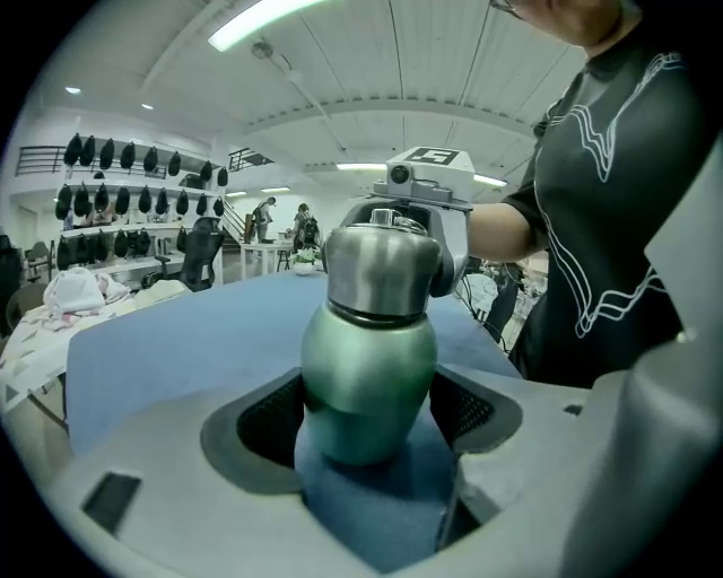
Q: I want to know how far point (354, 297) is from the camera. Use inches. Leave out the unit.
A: 3.0
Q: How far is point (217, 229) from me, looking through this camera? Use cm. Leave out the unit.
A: 132.6
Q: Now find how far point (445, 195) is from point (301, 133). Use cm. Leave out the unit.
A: 364.8
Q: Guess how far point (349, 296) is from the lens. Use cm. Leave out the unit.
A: 7.7
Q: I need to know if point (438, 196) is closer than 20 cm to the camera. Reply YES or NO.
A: YES
